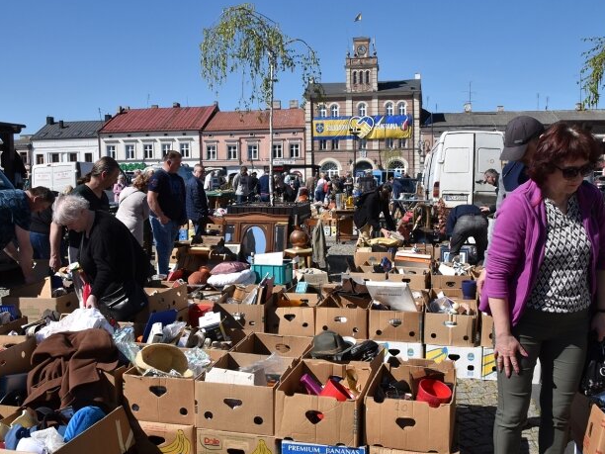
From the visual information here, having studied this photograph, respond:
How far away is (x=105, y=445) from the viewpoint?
3218 millimetres

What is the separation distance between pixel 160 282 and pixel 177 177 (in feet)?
6.24

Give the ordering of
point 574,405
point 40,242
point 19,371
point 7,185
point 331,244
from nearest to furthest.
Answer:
1. point 574,405
2. point 19,371
3. point 40,242
4. point 7,185
5. point 331,244

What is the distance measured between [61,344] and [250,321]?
1793 millimetres

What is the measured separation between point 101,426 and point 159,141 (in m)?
58.5

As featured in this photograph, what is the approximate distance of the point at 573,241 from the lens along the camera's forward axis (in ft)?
8.49

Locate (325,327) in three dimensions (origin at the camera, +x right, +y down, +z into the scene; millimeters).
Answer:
(199, 868, 5073)

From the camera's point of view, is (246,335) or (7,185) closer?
(246,335)

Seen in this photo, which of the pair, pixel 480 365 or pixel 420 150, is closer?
pixel 480 365

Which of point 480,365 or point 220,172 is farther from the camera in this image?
point 220,172

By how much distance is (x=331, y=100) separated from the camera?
63.7 m

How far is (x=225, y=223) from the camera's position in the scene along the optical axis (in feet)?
31.5

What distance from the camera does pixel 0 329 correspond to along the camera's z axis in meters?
4.44

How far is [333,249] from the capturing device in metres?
12.5

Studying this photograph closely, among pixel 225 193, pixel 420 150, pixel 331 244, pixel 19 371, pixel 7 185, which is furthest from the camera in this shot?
pixel 420 150

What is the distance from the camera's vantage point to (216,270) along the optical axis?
704 cm

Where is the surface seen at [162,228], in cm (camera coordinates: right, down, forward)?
(-181, 3, 758)

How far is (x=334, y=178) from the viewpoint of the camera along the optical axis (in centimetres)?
3268

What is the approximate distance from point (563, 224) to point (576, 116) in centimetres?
6736

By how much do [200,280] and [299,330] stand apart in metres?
2.09

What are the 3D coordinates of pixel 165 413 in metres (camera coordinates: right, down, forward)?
(-0.81, 1.11, 3.48)

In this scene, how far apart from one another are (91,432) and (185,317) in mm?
1961

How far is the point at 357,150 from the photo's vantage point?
59.2m
